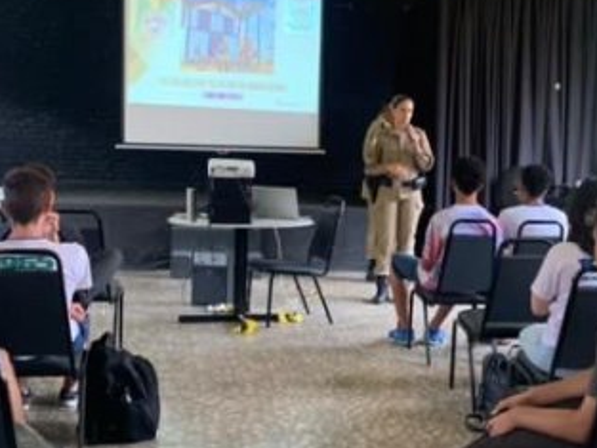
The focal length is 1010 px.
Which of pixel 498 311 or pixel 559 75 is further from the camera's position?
pixel 559 75

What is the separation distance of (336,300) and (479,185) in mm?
2003

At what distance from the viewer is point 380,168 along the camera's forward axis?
23.2 ft

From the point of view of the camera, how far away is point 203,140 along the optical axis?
322 inches

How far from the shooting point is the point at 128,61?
315 inches

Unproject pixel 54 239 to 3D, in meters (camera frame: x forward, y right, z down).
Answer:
(4.01, -0.94, 0.06)

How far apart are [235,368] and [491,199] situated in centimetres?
449

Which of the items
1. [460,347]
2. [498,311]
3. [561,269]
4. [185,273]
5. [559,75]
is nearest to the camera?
[561,269]

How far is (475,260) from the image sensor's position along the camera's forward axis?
483cm

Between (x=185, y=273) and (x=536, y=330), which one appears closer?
(x=536, y=330)

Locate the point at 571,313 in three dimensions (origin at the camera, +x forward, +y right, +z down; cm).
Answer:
(321, 88, 29)

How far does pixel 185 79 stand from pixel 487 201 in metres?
2.83

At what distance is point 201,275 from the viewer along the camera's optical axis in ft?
21.1

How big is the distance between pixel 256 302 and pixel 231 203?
131cm

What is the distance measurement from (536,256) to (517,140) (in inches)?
193

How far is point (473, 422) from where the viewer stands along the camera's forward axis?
4.16 m

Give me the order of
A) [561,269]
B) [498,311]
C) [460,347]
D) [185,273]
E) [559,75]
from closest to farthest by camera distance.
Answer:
[561,269] → [498,311] → [460,347] → [185,273] → [559,75]

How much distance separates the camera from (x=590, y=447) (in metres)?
2.40

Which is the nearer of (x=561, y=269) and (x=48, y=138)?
(x=561, y=269)

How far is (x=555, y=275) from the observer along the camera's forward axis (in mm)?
3493

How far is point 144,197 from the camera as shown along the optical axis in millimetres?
8741

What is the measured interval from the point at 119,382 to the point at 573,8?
6.46m

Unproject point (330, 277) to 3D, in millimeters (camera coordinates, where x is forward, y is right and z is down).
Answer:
(8086, 265, 427)
